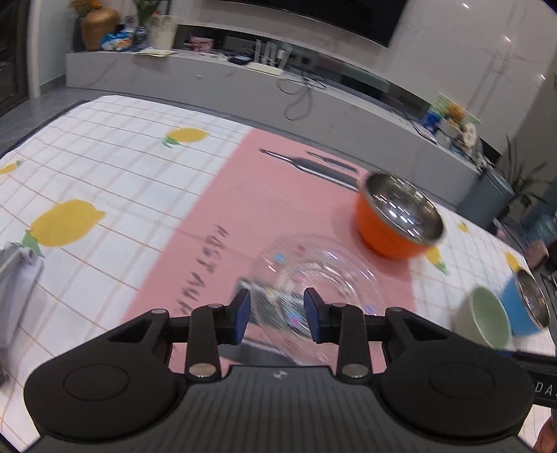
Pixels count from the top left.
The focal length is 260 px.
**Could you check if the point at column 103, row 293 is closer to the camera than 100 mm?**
no

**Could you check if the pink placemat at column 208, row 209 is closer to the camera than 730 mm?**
yes

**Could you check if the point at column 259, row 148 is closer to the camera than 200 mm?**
no

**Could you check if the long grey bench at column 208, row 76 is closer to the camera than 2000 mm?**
yes

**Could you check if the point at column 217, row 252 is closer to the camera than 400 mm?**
yes

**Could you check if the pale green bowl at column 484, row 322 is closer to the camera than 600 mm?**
yes

